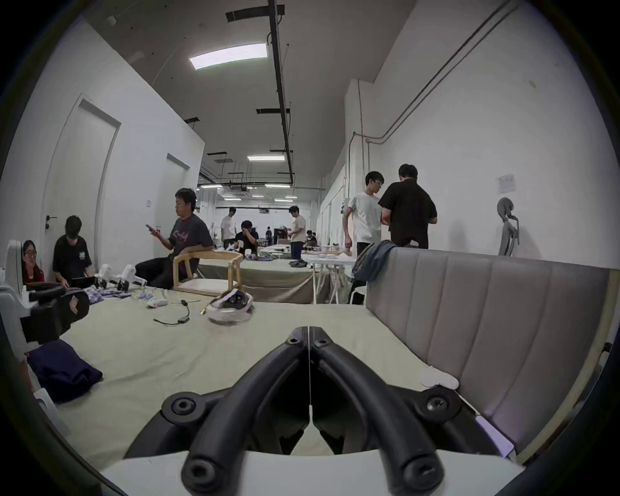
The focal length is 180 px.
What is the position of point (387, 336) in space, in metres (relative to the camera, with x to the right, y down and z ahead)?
(0.330, 0.371, 0.678)

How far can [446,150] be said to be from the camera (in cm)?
166.1

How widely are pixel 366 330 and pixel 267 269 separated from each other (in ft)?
5.141

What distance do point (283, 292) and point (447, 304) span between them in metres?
1.874

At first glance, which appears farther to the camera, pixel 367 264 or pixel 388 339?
pixel 367 264

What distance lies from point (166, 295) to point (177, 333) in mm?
534

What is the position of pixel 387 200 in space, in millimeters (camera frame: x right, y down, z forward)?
(679, -426, 1484)

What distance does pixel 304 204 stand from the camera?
747.4cm

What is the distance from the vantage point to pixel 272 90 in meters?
3.829

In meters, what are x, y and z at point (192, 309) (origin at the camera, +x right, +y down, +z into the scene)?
(-0.614, 0.316, 0.803)

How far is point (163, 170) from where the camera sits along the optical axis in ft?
7.818

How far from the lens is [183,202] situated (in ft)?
4.456

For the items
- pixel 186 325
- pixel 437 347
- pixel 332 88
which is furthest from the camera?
pixel 332 88

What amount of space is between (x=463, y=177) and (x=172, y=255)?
3.146m

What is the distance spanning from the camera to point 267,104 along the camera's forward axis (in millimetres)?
4390

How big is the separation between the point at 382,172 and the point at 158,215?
4.493 m

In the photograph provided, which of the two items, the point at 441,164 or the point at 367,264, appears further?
the point at 441,164

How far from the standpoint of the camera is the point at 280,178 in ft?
24.559

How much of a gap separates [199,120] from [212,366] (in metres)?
7.341

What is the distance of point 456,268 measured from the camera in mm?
402

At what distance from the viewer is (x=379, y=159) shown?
11.980 feet

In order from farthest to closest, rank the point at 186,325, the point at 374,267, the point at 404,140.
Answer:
the point at 404,140
the point at 374,267
the point at 186,325
